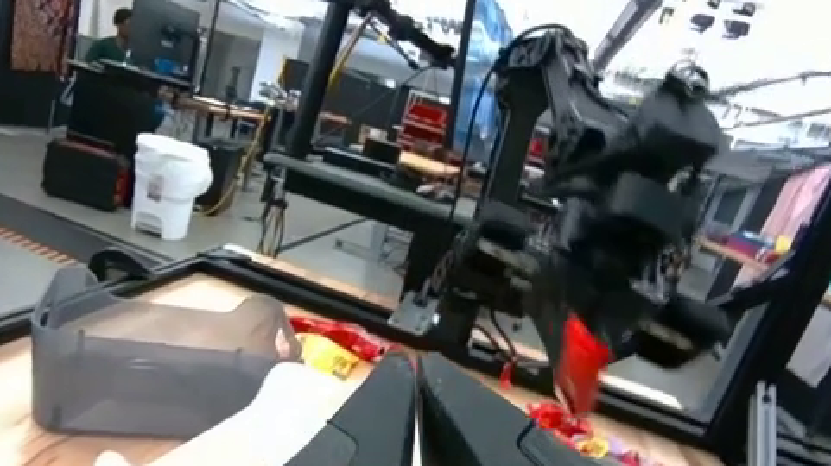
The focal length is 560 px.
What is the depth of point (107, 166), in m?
3.860
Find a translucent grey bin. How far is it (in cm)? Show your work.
Pixel: (149, 368)
Edge pixels: (34, 347), (277, 363)
Size in the image = √((277 − 34)² + (363 − 347)²) = 244 px
Real size ≈ 16.5 cm
Distance from the camera = focal length × real size / size in the image = 560 × 16.5 / 244 = 37.9 cm
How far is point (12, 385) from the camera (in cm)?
43.5
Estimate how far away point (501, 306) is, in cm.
73.6
